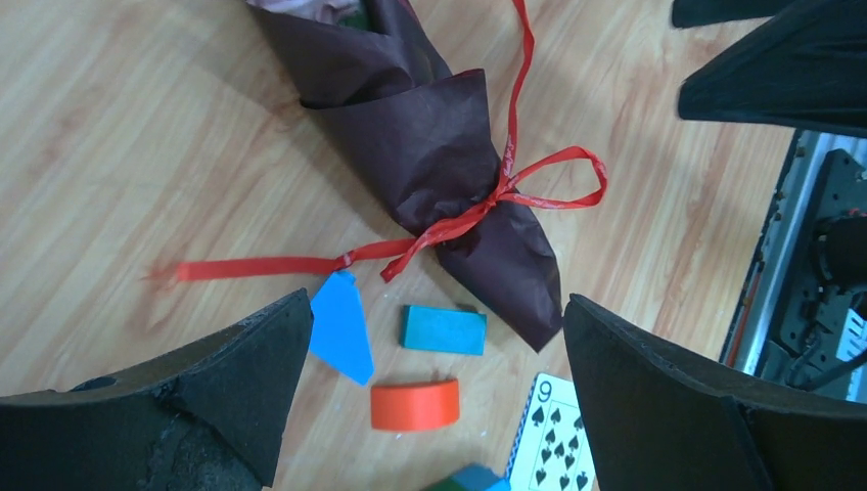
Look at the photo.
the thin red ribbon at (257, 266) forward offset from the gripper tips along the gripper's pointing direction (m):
0.064
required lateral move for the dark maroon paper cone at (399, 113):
left
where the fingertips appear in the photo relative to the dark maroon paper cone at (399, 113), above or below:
below
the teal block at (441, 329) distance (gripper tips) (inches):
4.5
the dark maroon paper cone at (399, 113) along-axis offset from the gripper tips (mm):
101
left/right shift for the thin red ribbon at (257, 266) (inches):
3.9 to the left
